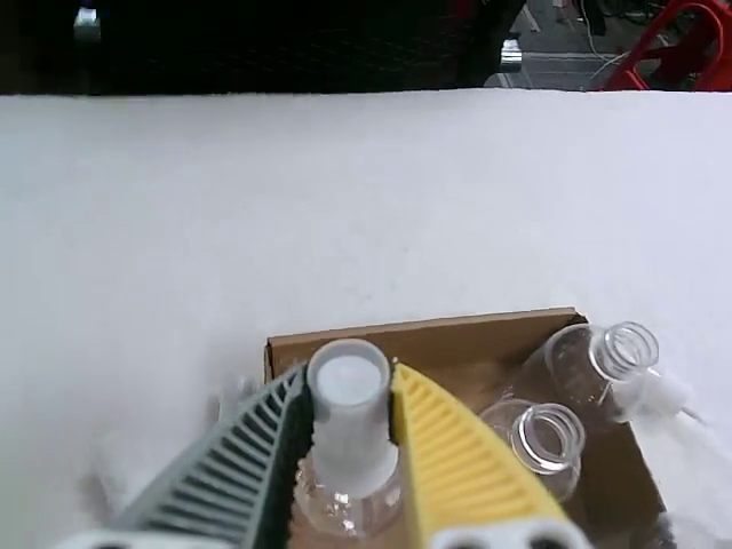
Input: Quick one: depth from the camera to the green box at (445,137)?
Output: no green box in this image
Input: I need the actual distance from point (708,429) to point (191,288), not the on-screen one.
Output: 31.3cm
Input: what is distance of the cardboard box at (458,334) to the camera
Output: 25.8cm
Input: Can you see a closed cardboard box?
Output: no
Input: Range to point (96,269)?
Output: 30.1cm
